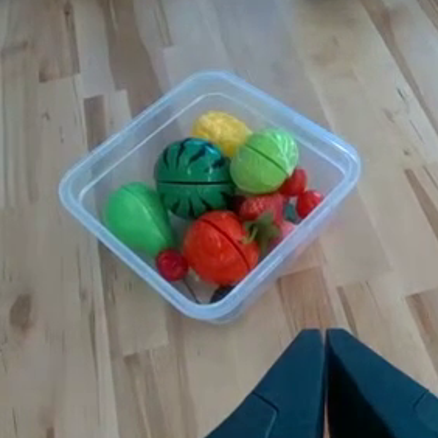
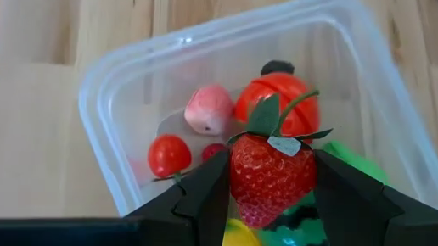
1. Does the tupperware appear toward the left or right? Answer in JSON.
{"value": "right"}
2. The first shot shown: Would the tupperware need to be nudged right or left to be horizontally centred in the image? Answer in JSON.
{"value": "right"}
